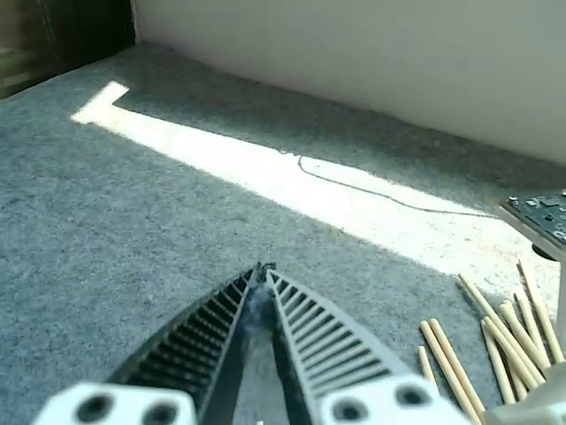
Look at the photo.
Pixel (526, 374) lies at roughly 23.1 centimetres from the camera.
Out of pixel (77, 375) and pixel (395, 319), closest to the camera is pixel (77, 375).
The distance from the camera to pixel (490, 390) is 23.2 centimetres.
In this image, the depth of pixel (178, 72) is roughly 51.1 centimetres.
